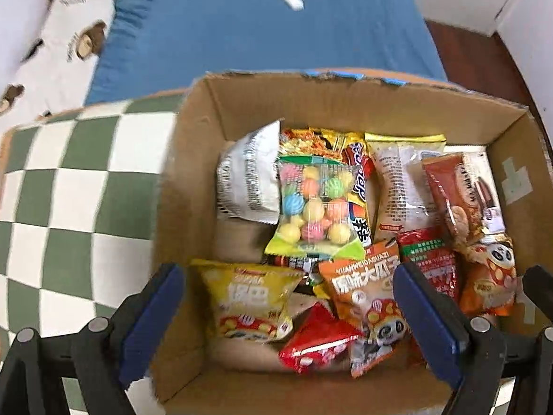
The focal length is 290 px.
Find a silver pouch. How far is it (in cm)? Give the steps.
Pixel: (247, 179)
Edges: (248, 133), (248, 221)
Size in the image = 221 − 133 = 88 px
Physical size ≈ 7.4 cm
Distance = focal length × physical size / size in the image = 290 × 7.4 / 88 = 24.4 cm
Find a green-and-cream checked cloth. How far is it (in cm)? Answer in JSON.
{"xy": [63, 193], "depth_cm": 25.6}
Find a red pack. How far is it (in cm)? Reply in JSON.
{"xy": [318, 340], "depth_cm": 19.6}
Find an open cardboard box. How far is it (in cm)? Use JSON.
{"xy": [200, 156], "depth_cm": 23.2}
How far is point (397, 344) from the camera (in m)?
0.21
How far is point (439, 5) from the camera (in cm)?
138.4
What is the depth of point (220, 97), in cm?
23.5
